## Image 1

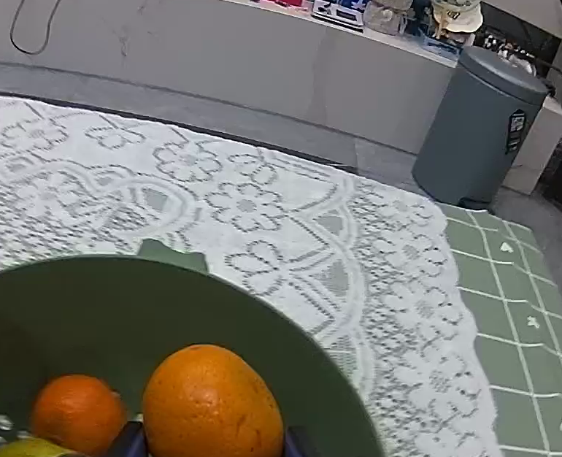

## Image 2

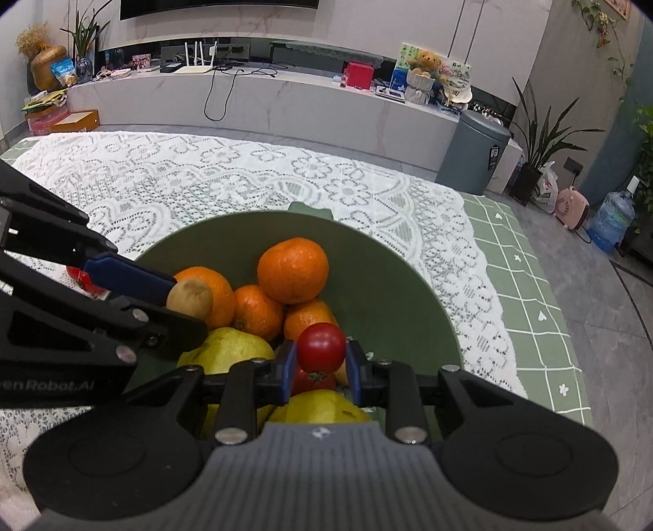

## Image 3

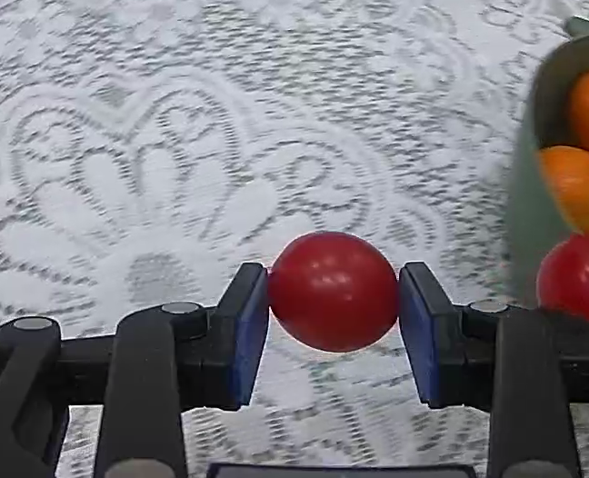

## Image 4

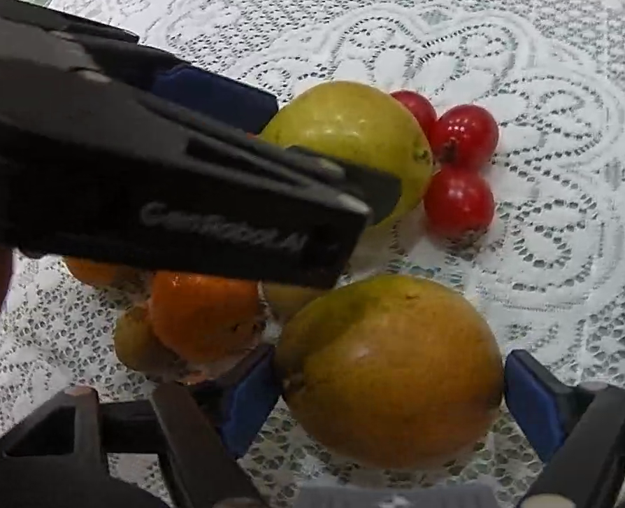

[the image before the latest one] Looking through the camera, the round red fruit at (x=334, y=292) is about 15 centimetres away.
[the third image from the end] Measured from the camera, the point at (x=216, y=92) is 128 centimetres away.
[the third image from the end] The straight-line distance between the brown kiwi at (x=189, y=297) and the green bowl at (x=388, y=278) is 12 centimetres.
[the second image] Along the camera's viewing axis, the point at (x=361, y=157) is 141 centimetres out.
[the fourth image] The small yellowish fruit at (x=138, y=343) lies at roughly 20 centimetres from the camera.
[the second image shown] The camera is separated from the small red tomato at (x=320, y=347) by 15 centimetres.
